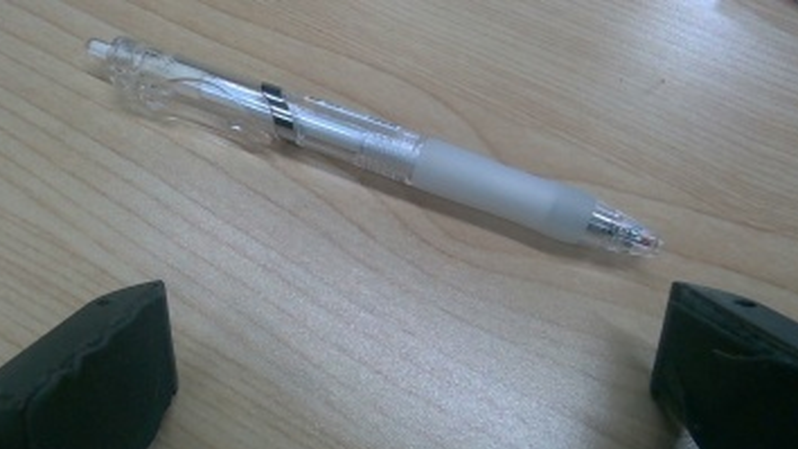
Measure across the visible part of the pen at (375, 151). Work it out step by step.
Physical size ~ 15.3 cm
Edge pixels: (91, 62), (658, 241)
Apparent size = sqrt((658 - 91)**2 + (241 - 62)**2) = 595 px
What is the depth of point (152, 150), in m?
0.123
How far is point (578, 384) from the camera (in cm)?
9.7
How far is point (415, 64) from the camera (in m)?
0.137
